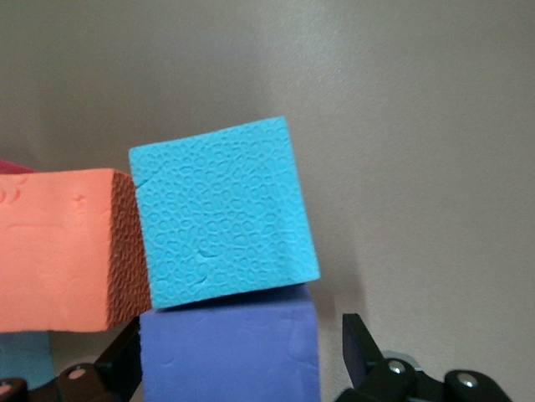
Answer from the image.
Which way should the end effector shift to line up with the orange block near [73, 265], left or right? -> left
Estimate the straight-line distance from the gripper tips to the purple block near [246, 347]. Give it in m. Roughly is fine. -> 0.06
